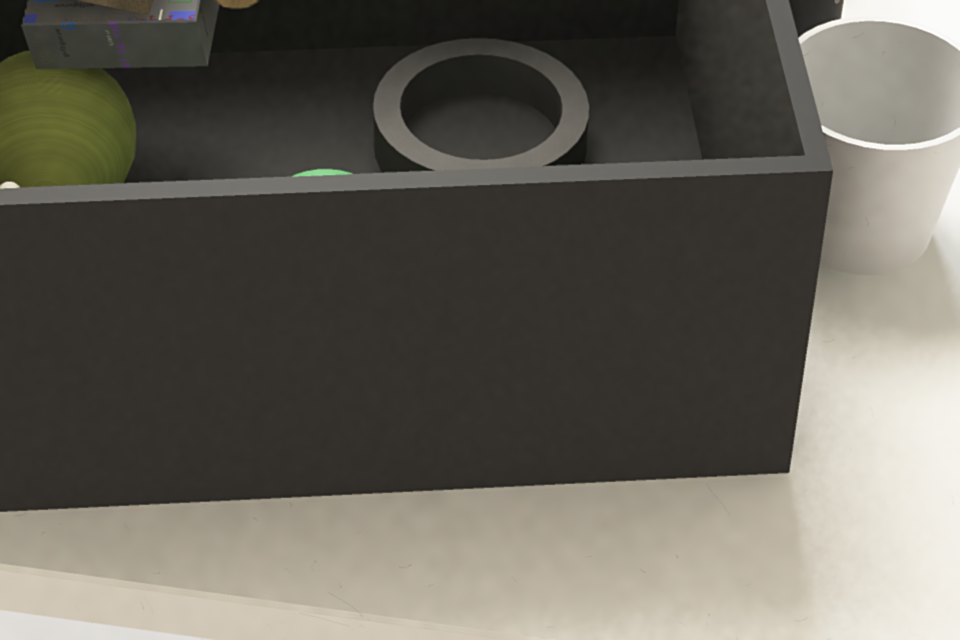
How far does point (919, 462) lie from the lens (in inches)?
47.12

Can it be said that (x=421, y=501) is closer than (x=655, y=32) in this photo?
Yes

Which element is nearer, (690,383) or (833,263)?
(690,383)

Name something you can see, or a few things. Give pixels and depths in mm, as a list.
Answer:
- cup (884, 106): 1296 mm

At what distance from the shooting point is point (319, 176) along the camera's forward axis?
1063 mm

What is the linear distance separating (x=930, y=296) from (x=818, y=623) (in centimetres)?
20.2

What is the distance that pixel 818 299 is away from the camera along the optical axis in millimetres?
1267

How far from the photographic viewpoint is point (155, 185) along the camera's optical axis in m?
1.06

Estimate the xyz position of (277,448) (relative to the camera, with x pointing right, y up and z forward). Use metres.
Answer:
(-0.083, -0.052, 1.153)

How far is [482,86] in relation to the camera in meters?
1.36

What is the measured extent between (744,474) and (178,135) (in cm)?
32.9

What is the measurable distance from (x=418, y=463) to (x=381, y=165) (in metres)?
0.20

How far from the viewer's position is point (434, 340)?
111.7 centimetres

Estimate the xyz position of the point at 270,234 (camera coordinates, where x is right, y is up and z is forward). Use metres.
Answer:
(-0.079, 0.032, 1.070)

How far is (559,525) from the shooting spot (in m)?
1.17

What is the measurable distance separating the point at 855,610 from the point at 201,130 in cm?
40.2

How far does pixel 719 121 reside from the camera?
1274 mm
